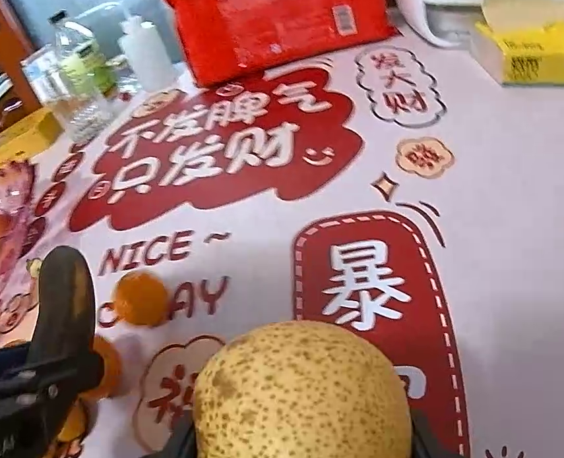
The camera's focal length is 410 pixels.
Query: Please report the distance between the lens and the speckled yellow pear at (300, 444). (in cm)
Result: 7.7 cm
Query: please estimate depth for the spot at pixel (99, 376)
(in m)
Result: 0.170 m
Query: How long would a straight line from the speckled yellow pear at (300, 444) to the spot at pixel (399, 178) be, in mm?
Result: 271 mm
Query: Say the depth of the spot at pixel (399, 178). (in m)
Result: 0.317 m
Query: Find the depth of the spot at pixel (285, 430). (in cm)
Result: 7.9 cm
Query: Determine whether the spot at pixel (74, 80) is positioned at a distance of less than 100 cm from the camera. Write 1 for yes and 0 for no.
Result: 1
